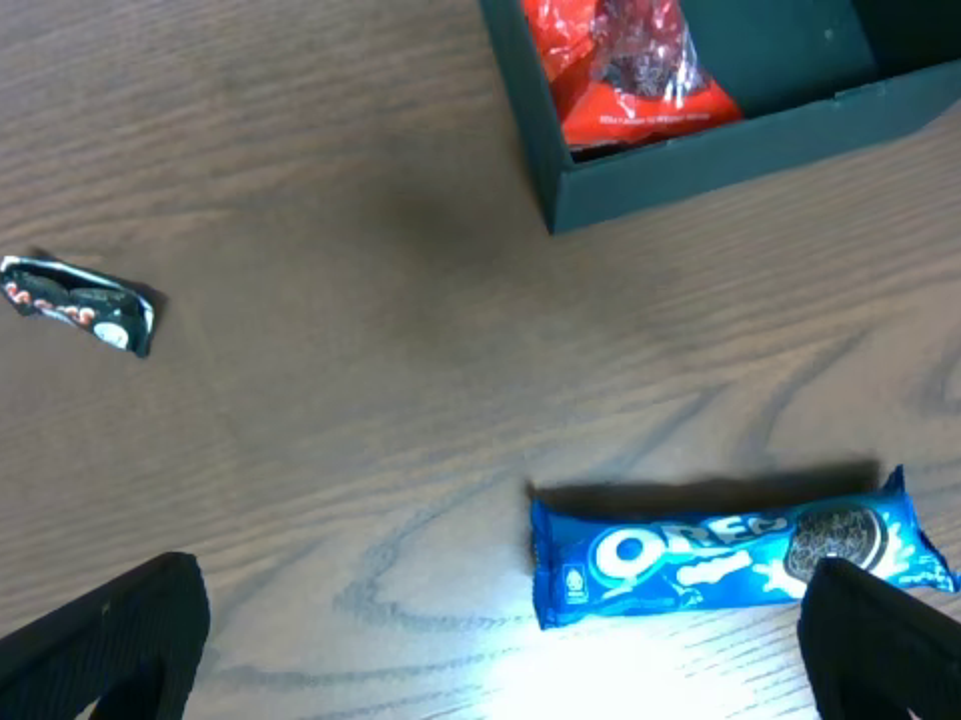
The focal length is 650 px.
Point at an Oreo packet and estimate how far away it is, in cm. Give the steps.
Pixel: (677, 563)
Edge pixels: (538, 564), (919, 529)
Size in the image = √((919 - 538)² + (564 - 529)²) = 383 px
True size ≈ 16.5 cm
Distance = focal length · true size / size in the image = 650 · 16.5 / 383 = 28.0 cm
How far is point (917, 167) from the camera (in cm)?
34.2
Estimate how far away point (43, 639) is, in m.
0.067
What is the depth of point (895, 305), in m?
0.332
